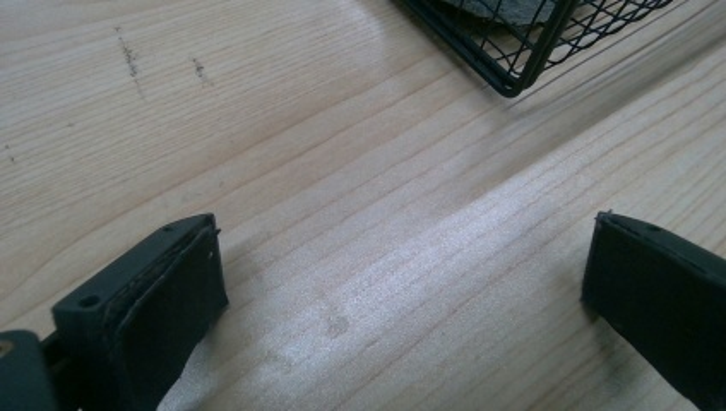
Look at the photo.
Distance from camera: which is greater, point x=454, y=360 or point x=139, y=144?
point x=139, y=144
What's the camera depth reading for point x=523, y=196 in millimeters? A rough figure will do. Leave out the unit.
110
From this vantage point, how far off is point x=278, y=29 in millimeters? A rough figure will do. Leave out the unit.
141
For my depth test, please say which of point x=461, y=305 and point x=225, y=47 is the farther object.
point x=225, y=47
